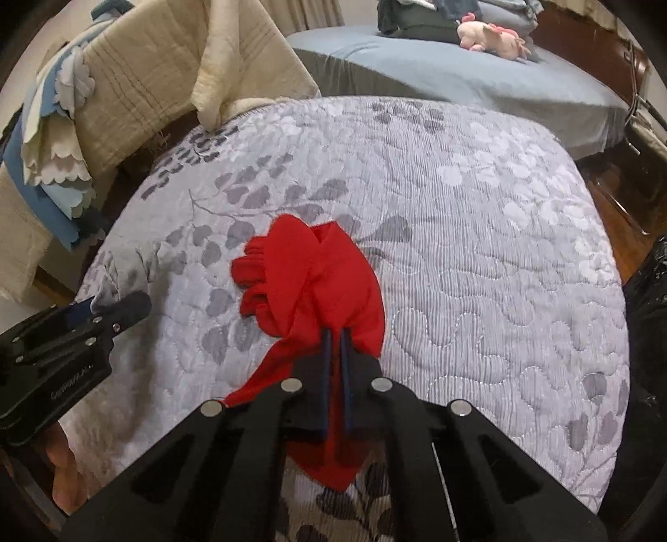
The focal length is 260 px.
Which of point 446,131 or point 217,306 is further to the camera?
point 446,131

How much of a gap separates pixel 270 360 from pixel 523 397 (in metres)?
0.138

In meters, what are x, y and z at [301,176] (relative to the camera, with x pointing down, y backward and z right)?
(-0.085, -0.210, -0.029)

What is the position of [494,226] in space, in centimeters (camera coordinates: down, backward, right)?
(-3.3, -15.3, 11.2)

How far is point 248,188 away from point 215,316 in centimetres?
12.1

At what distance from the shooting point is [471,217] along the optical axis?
0.160 meters

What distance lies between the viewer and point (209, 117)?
0.907 feet

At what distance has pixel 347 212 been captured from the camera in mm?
181

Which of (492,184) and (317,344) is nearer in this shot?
(317,344)

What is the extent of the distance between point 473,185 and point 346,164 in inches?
4.29

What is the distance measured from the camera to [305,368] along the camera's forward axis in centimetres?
9.2

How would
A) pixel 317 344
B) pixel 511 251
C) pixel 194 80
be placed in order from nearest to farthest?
pixel 317 344, pixel 511 251, pixel 194 80

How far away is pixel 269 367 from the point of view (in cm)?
12.1

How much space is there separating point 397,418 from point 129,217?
361mm

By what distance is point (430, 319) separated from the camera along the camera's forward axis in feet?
0.433

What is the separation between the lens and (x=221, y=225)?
0.198m

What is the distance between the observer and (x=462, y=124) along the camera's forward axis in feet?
0.714

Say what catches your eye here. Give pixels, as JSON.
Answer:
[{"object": "black bag", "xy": [650, 299]}]
